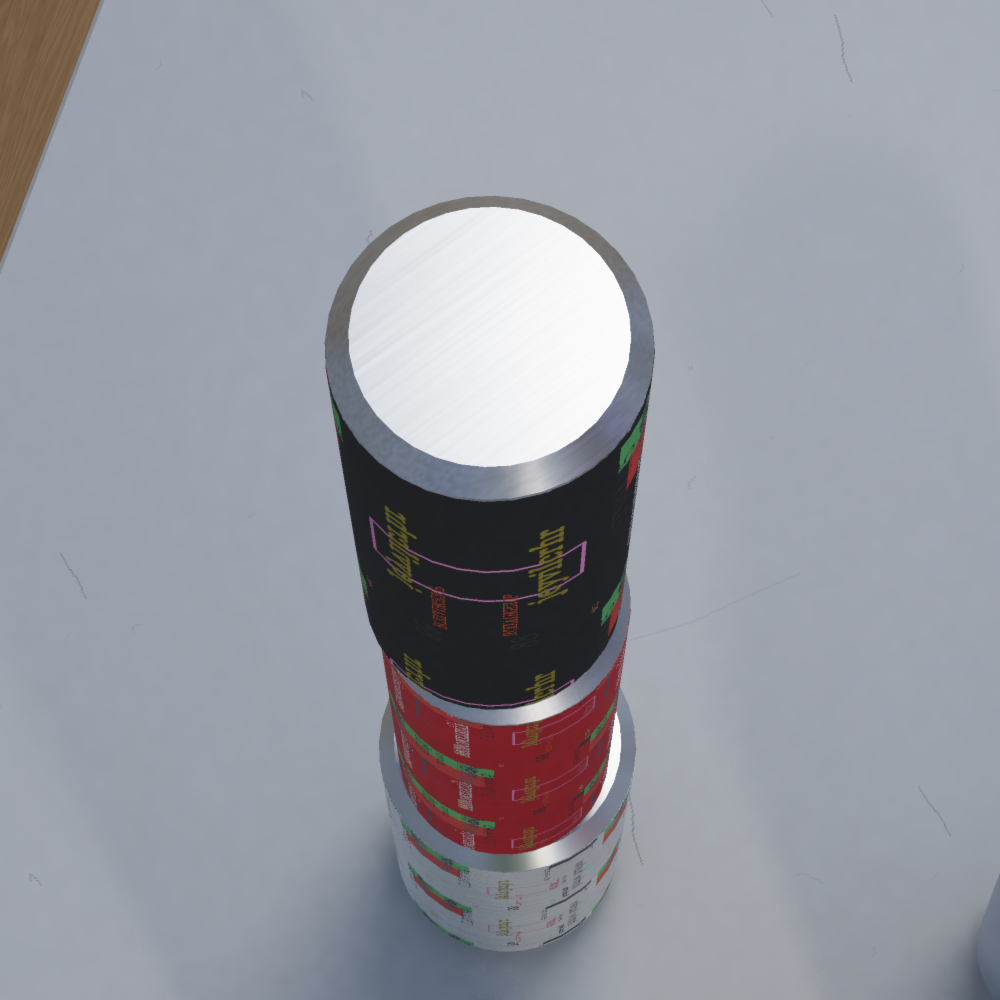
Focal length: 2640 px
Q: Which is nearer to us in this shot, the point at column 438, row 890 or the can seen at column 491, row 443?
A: can seen at column 491, row 443
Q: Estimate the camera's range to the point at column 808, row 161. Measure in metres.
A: 0.864
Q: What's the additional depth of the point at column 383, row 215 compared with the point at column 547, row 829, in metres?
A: 0.217
